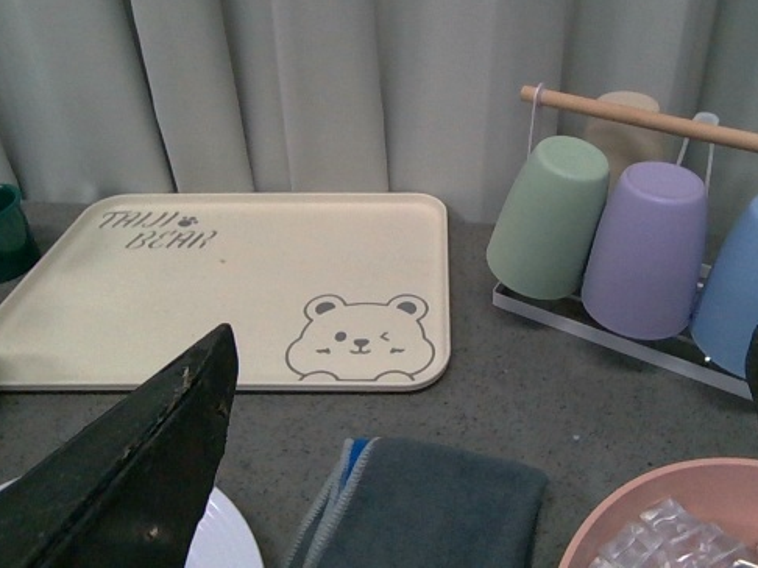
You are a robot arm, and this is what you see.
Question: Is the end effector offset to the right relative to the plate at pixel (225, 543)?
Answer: yes

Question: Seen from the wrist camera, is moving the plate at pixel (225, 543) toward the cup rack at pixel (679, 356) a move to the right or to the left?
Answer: right

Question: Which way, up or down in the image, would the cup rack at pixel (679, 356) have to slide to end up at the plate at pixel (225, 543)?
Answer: down

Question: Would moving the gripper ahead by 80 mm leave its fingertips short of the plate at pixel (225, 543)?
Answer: yes

